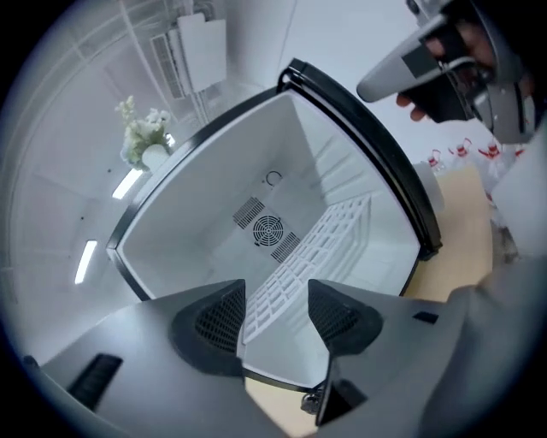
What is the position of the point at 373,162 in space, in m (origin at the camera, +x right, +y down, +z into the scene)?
(0.168, -0.090, 0.180)

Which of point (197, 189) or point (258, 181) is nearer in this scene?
point (197, 189)

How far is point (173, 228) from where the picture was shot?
0.620ft

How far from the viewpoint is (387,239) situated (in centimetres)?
25.2

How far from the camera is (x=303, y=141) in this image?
0.792 feet

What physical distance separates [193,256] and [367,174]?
0.404 metres

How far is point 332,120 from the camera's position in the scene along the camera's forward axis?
0.568 ft

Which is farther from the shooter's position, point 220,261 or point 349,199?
point 220,261

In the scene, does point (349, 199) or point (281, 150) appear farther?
point (281, 150)

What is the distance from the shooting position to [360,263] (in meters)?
0.298

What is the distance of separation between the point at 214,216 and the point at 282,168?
0.232 m

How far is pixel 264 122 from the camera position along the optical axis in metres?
0.190

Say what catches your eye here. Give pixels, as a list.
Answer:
- grid shelf [328,244]

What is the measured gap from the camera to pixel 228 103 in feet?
6.097

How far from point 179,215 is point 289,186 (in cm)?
28.4

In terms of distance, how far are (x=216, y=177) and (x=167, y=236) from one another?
134 millimetres

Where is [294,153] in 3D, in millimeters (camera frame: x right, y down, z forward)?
(47, -150, 291)

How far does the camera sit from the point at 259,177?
35.7 centimetres
